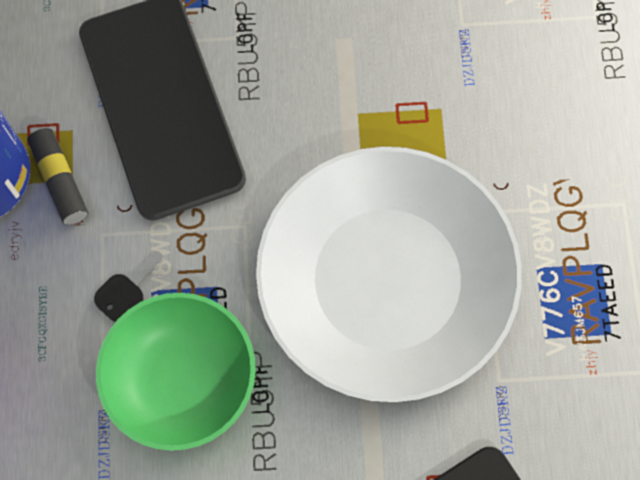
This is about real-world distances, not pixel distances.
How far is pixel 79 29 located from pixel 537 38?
0.318 meters

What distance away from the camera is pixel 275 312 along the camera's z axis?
2.457ft

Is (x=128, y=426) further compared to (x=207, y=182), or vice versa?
(x=207, y=182)

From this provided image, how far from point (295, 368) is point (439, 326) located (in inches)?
3.77

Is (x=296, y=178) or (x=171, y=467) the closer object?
(x=171, y=467)

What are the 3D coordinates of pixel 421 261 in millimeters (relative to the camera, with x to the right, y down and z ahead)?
(66, 14, 775)

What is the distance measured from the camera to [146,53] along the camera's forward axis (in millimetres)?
819

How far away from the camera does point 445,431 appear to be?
0.746m

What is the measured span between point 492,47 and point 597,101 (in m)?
0.081

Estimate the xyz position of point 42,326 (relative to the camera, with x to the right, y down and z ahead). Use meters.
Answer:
(-0.179, 0.056, 0.770)

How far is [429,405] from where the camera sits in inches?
29.56

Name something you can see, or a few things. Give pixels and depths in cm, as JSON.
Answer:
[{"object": "plate", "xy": [389, 274], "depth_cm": 77.3}, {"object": "key", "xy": [124, 290], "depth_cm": 77.3}]

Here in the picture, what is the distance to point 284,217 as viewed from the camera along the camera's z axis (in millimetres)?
768

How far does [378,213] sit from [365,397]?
0.128 meters

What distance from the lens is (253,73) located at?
32.36 inches

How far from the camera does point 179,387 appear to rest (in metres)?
0.752

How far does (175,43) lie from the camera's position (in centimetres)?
82.1
